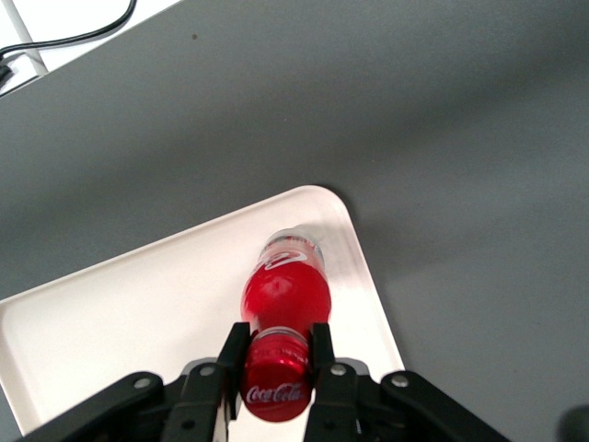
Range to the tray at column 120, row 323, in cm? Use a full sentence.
The image puts the tray at column 120, row 323 at a depth of 33.2 cm.
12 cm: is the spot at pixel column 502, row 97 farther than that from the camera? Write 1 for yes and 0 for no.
1
